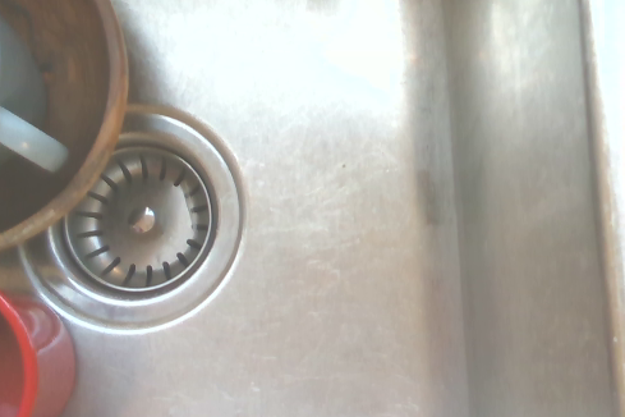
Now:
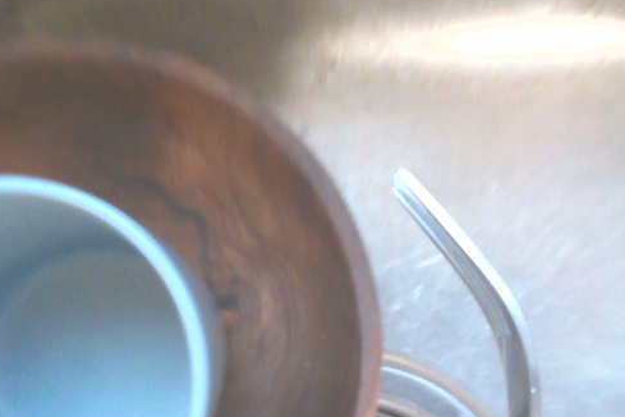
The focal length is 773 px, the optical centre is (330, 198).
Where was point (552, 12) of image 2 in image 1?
out of view
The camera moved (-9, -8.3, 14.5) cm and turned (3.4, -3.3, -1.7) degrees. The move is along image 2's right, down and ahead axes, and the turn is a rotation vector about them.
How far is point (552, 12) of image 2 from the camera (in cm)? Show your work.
In image 1: out of view, so can't triangulate
Depth ≈ 29.8 cm
